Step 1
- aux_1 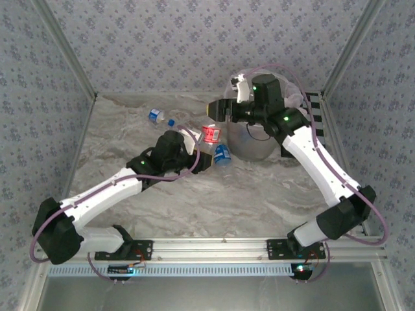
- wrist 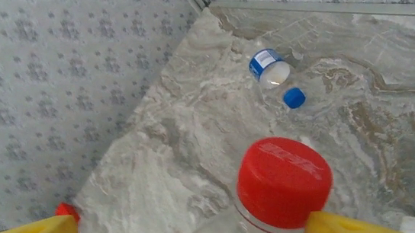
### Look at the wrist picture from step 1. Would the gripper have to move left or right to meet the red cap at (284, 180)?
Right.

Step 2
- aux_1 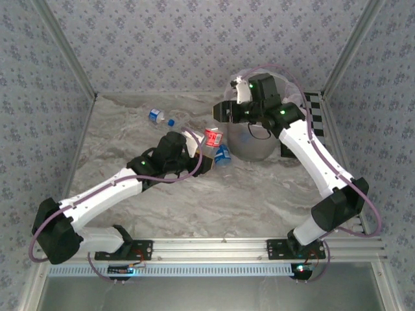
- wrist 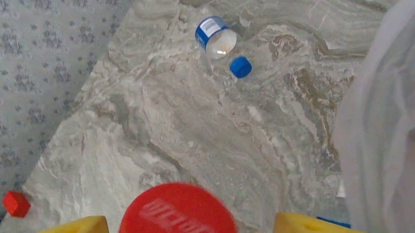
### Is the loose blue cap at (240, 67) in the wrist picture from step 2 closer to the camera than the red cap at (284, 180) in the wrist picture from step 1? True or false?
False.

